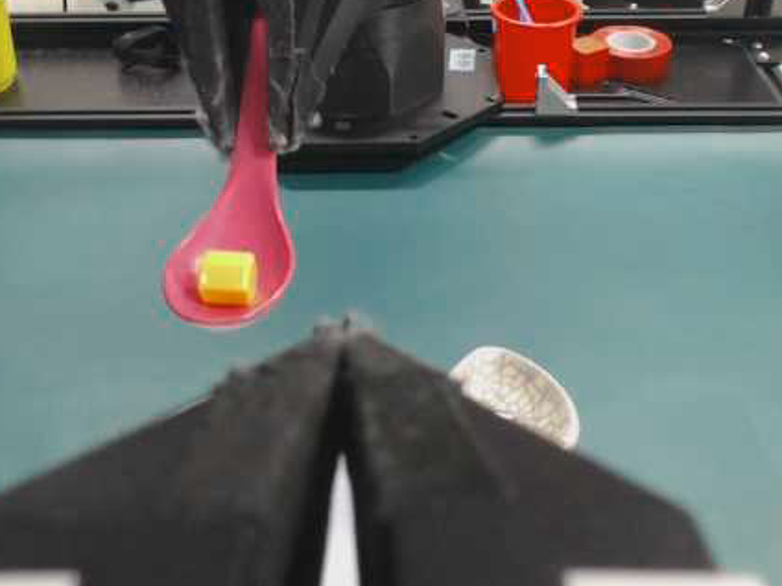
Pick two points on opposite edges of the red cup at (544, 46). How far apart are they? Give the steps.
Physical size: about 5.5 cm
Endpoints: (493, 46), (572, 46)
Size in pixels = 572 - 493 = 79 px
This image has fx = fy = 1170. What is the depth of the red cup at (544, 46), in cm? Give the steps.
Distance = focal length * physical size / size in pixels = 1170 * 5.5 / 79 = 81.5 cm
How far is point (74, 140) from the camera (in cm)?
79.5
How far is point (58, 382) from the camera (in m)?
0.587
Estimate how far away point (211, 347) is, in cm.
61.0
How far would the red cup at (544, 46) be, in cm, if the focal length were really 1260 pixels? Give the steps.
Distance = focal length * physical size / size in pixels = 1260 * 5.5 / 79 = 87.7 cm
